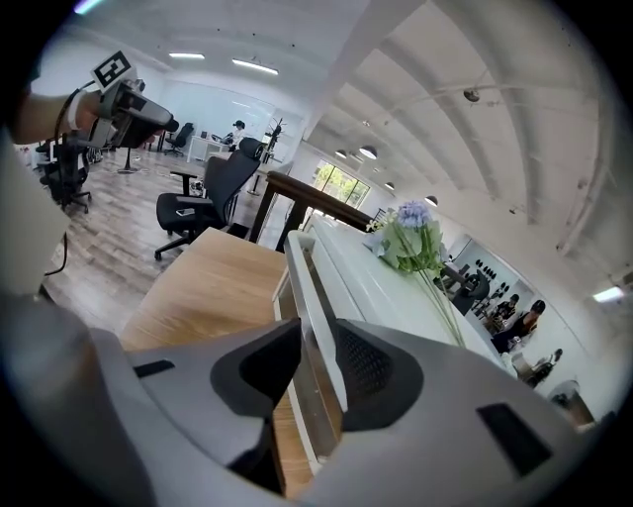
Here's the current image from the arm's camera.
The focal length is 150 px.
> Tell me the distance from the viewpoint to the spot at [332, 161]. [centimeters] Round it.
~578 cm
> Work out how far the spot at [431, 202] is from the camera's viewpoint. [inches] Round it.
~180 in
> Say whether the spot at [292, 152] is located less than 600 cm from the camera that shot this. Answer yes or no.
yes
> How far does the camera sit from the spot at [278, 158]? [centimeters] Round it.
~455 cm
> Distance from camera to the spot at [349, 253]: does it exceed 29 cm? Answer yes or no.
no
